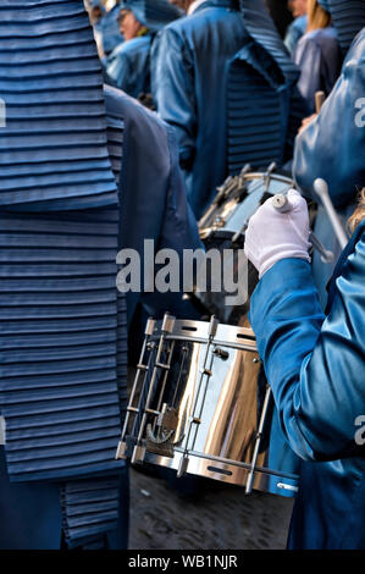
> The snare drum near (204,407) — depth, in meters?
Estimated at 2.22 m.
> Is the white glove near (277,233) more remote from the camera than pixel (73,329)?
no
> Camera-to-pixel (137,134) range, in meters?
2.52 m or so.
